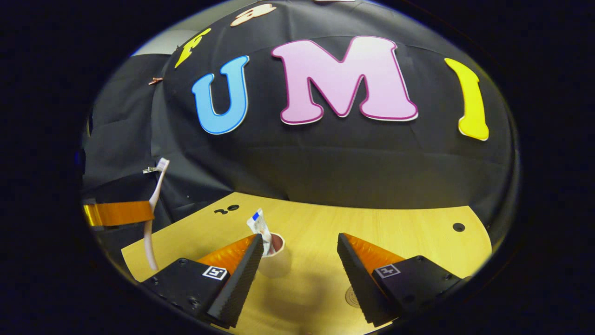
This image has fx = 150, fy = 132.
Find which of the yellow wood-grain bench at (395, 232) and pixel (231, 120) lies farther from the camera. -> Pixel (231, 120)
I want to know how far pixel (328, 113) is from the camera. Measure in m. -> 0.351 meters
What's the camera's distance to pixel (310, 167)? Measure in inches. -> 18.3 inches
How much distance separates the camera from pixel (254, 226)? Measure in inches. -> 9.1 inches
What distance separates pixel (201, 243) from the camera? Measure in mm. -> 346 millimeters
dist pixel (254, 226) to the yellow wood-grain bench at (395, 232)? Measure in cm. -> 37.3 centimeters
